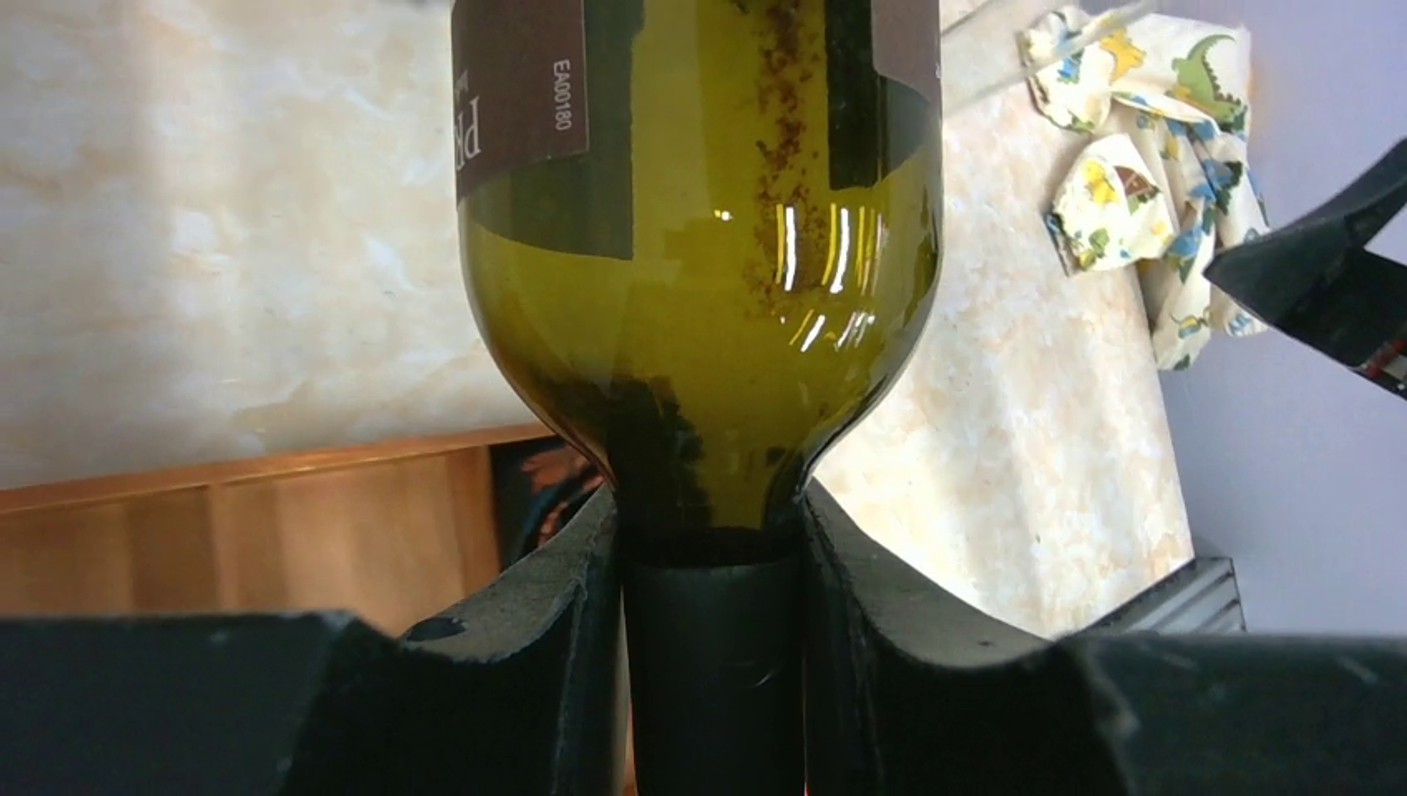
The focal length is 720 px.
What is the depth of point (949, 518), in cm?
50.2
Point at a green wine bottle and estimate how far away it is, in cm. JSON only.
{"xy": [696, 145], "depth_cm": 8.0}
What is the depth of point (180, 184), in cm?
26.2
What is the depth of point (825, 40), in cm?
8.2
